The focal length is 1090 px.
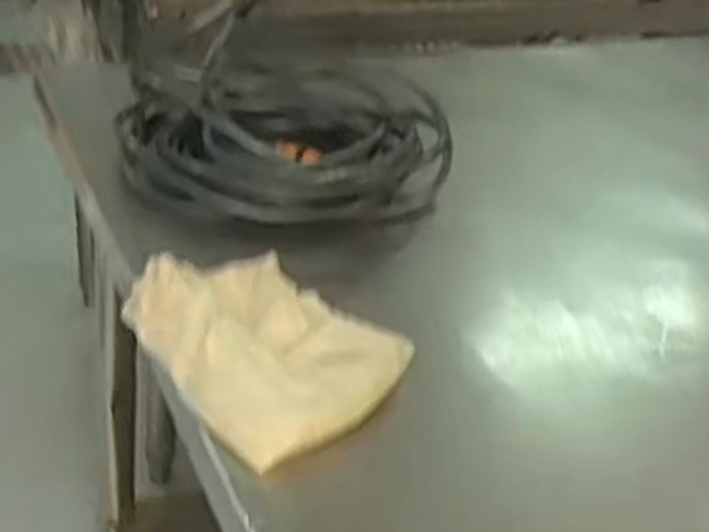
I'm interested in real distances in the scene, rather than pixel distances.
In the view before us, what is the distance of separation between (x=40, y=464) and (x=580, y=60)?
3.639ft

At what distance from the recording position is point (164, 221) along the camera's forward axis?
0.883m

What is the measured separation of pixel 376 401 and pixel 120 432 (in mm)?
746

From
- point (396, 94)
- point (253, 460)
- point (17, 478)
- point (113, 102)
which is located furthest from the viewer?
point (17, 478)

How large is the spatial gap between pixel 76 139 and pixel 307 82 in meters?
0.230

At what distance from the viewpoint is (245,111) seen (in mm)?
1012

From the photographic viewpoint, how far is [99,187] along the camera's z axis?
35.43 inches

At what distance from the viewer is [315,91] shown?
3.388 feet

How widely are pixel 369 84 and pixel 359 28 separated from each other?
0.382 metres

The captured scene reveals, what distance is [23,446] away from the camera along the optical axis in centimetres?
183.4

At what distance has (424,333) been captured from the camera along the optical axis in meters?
0.975

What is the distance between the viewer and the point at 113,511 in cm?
139.2

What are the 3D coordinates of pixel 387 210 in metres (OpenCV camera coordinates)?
(0.028, -0.048, 0.933)

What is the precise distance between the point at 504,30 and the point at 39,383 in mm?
1028

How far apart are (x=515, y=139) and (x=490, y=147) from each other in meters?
0.033

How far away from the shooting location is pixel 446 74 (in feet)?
3.852

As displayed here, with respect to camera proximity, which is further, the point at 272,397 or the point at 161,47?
the point at 161,47

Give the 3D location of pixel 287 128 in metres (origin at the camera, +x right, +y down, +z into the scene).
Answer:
(-0.064, -0.130, 1.029)

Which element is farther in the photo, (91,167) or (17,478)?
(17,478)

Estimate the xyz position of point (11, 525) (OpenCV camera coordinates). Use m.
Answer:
(-0.537, 0.406, 1.699)

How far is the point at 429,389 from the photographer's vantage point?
1.021 m

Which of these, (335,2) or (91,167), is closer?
(91,167)

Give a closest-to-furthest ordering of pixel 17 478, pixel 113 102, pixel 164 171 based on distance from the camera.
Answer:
pixel 164 171, pixel 113 102, pixel 17 478
